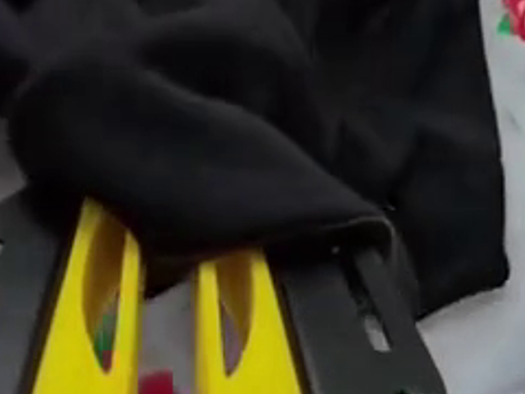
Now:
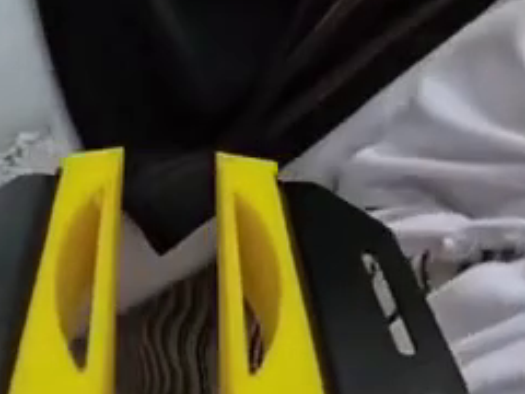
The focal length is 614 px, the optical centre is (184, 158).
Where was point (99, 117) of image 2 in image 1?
out of view
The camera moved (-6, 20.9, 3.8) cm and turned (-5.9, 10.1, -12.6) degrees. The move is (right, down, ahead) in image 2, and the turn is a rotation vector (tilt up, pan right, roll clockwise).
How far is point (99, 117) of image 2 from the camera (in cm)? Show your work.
Match in image 1: out of view, so can't triangulate
Estimated depth ≈ 22.6 cm
